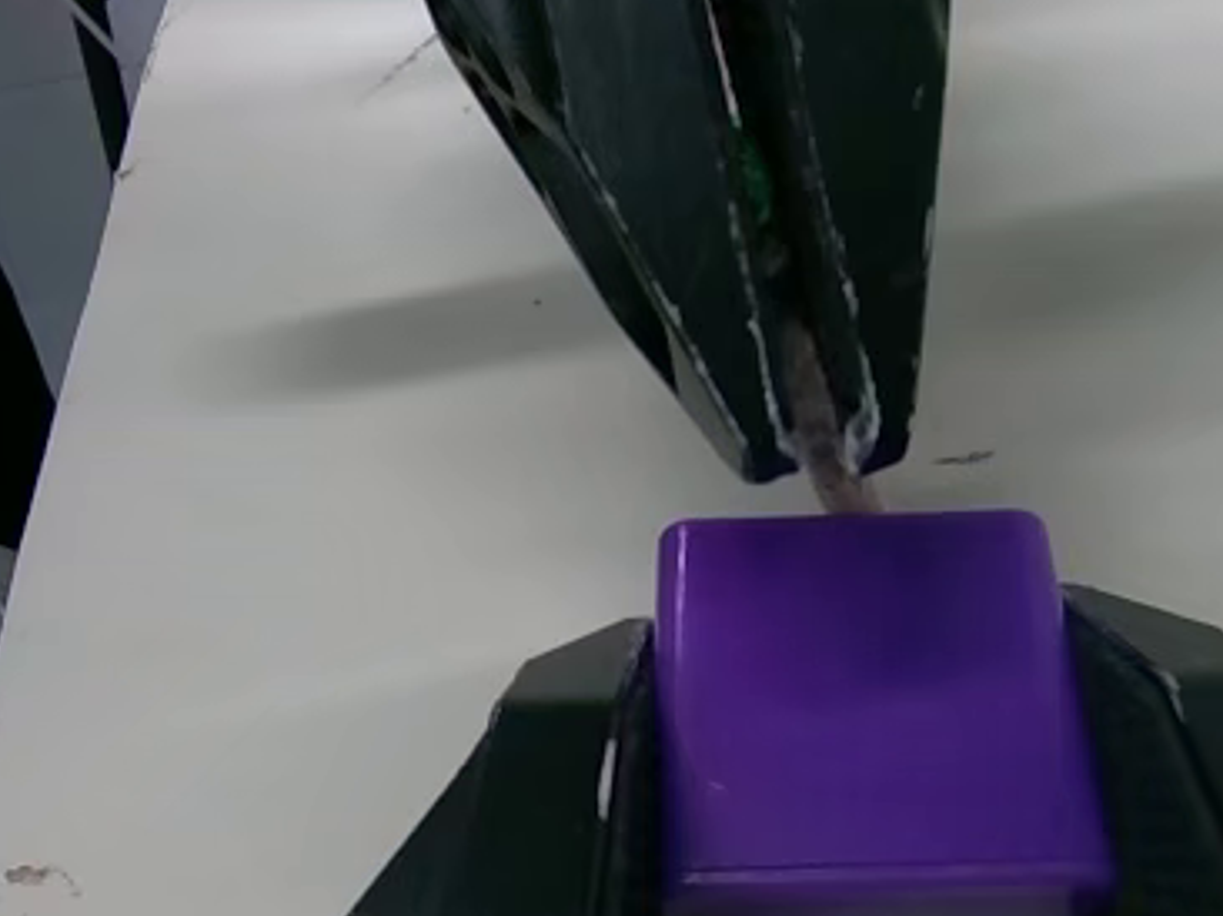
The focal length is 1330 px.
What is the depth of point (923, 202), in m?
0.072
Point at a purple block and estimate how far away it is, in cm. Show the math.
Pixel: (880, 703)
Opposite edges: (662, 777), (1090, 763)
Size in pixels = √((1090 - 662)² + (777 - 763)²) = 428 px
Actual size ≈ 2.6 cm
Depth = focal length · actual size / size in pixels = 1330 · 2.6 / 428 = 8.1 cm
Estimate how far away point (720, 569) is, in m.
0.090
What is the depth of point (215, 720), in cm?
12.1
